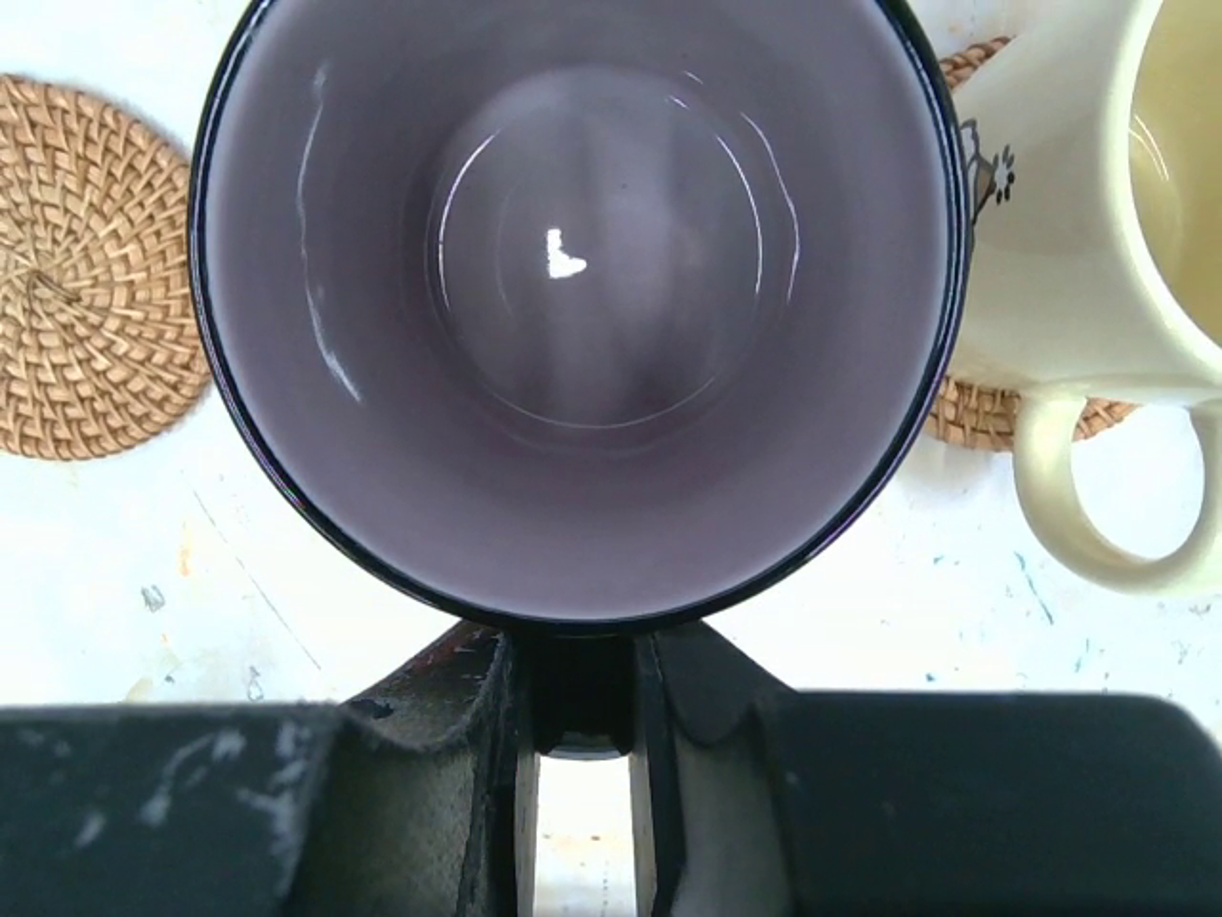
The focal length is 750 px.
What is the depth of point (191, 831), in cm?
3.0
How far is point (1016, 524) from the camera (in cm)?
21.0
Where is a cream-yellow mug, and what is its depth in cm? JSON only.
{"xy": [1093, 115], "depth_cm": 10.2}
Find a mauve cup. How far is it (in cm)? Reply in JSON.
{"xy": [579, 287], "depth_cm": 12.7}
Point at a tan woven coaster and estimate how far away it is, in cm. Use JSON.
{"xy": [104, 363], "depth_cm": 19.9}
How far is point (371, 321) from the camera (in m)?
0.111
